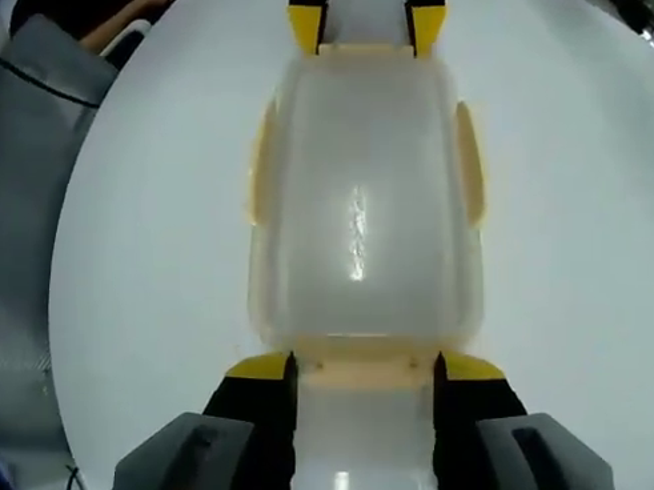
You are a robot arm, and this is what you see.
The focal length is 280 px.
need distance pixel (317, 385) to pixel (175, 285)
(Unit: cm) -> 9.5 cm
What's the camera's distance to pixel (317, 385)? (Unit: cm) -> 12.0 cm
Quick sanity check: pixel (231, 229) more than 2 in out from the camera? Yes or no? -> Yes
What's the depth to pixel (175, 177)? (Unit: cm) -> 16.0 cm
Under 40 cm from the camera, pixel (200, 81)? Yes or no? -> Yes
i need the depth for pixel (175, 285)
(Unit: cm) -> 14.4 cm
